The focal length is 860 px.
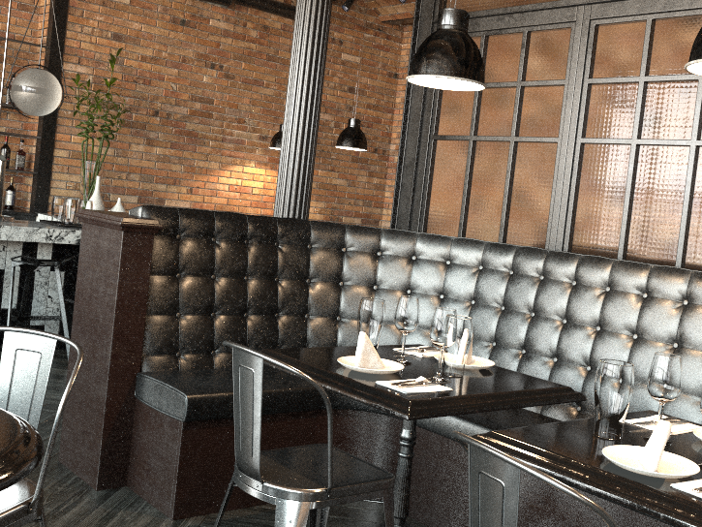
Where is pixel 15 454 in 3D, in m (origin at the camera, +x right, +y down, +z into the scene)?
(-0.67, 0.38, 1.76)

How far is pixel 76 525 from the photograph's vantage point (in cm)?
331

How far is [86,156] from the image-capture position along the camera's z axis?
7884mm

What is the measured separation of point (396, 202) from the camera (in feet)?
17.6

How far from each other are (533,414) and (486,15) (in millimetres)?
2333

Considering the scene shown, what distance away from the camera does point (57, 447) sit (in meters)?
4.20

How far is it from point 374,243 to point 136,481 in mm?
1598

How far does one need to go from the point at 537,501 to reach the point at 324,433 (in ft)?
3.46

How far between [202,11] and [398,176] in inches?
169

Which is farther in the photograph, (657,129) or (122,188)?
(122,188)

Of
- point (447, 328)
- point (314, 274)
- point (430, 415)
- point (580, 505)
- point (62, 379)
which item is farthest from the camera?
point (62, 379)

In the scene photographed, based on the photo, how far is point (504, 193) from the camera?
4678mm

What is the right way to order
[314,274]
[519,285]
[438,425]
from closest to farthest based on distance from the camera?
[438,425] < [519,285] < [314,274]

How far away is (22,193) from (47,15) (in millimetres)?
1654

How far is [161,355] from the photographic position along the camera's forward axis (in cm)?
380

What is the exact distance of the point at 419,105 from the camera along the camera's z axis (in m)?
5.25

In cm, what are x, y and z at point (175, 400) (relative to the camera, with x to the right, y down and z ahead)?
(-69, 54, 345)

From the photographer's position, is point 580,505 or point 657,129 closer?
point 580,505

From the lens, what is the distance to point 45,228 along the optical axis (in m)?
6.06

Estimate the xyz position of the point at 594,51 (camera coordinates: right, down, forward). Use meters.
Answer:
(1.23, -1.07, 4.28)

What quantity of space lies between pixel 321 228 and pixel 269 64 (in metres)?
5.35

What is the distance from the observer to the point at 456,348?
2.97m

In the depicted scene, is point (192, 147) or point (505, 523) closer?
point (505, 523)
